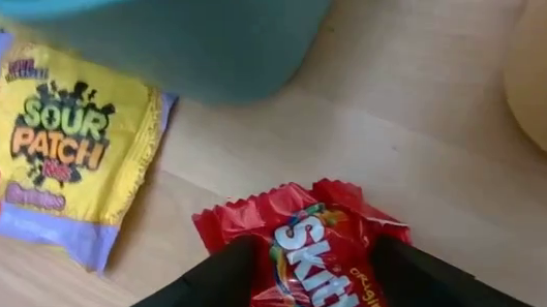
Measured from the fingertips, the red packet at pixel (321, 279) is 1.0 inches away.
